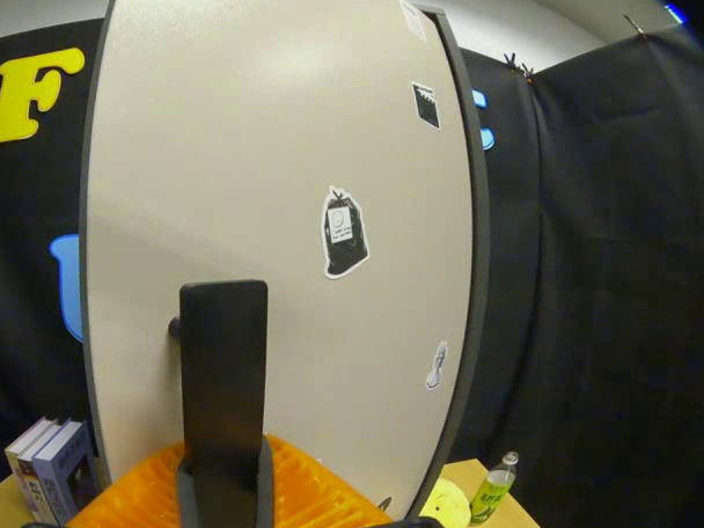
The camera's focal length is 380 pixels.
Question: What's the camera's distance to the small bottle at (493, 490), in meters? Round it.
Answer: 0.49 m from the camera.

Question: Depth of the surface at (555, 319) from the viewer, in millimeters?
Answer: It's about 938 mm away.

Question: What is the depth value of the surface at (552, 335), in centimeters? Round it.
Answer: The surface at (552, 335) sits about 93 cm away.

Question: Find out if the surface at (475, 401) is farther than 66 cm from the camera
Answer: yes

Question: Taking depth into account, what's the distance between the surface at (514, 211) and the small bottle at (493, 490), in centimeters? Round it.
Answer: That's roughly 77 cm.

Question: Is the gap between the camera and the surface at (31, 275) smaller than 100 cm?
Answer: yes

